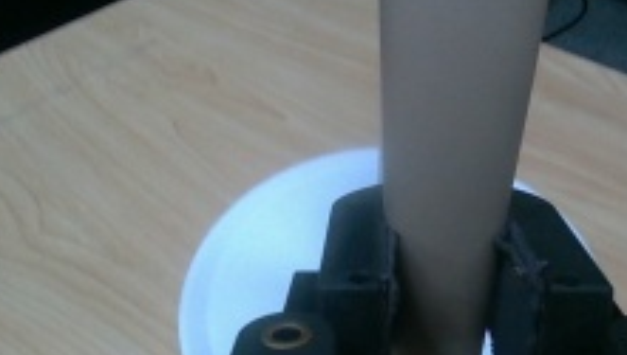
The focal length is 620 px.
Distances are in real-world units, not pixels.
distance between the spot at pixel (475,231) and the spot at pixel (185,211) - 303 mm
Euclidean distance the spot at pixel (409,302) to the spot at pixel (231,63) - 414 mm
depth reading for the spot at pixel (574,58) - 456 mm
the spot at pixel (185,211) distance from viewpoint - 369 mm
